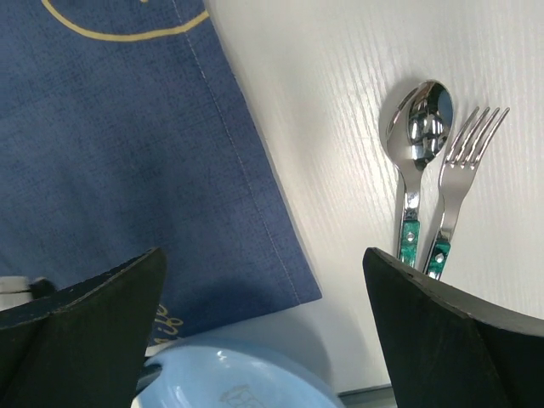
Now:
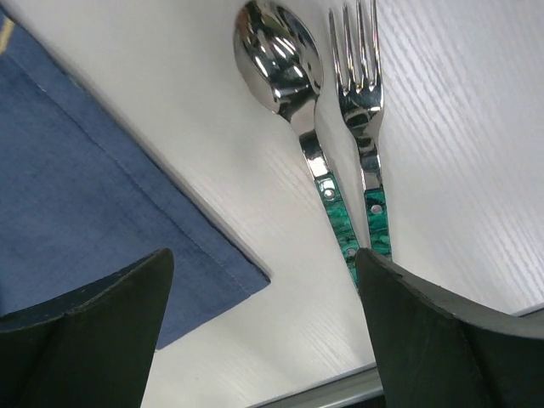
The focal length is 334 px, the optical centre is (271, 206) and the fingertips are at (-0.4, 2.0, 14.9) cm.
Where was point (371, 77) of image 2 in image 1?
[472, 160]
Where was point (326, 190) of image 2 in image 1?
[409, 232]
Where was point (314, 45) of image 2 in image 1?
[451, 127]
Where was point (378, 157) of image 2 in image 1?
[456, 219]
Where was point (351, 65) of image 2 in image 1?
[464, 146]
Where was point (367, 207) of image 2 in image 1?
[433, 254]
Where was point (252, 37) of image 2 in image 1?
[422, 108]
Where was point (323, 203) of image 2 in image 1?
[401, 242]
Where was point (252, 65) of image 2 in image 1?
[406, 125]
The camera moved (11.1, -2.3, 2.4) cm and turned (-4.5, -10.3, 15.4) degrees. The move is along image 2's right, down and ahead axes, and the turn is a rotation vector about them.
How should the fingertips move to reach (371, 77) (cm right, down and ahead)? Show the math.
Match in image 1: (472, 160)
Lens distortion: small
Corrected for the turn = (472, 160) rotated by (4.5, 10.3, -15.4) degrees = (542, 56)
Parallax in x = 542 − 371 = 171 px
Pixels from centre = 542 − 271 = 271 px
Depth = (focal length × move right − pixels from centre × move ahead) / parallax = (334 × 11.1 − 271 × 2.4) / 171 = (3707.4 − 650.4) / 171 = 3057 / 171 = 17.9 cm
Right of the camera = (x − centre x) × depth / focal length = (371 − 271) × 17.9 / 334 = 5.4 cm
Down from the camera = (y − centre y) × depth / focal length = (77 − 206) × 17.9 / 334 = -6.9 cm
Offset = (right, down, depth) − fingertips = (5.4, -6.9, 17.9) − (-0.4, 2.0, 14.9) = (5.8, -8.9, 3.0) cm
Would the fingertips close on that exact spot? no
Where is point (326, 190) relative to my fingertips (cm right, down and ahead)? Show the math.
Match in image 1: (409, 232)
Lens distortion: small
Corrected for the turn = (409, 232) rotated by (4.5, 10.3, -15.4) degrees = (484, 157)
Parallax in x = 484 − 326 = 158 px
Pixels from centre = 484 − 271 = 213 px
Depth = (focal length × move right − pixels from centre × move ahead) / parallax = (334 × 11.1 − 213 × 2.4) / 158 = (3707.4 − 511.2) / 158 = 3196.2 / 158 = 20.2 cm
Right of the camera = (x − centre x) × depth / focal length = (326 − 271) × 20.2 / 334 = 3.3 cm
Down from the camera = (y − centre y) × depth / focal length = (190 − 206) × 20.2 / 334 = -1.0 cm
Offset = (right, down, depth) − fingertips = (3.3, -1.0, 20.2) − (-0.4, 2.0, 14.9) = (3.7, -3.0, 5.3) cm
Would the fingertips close on that exact spot? no
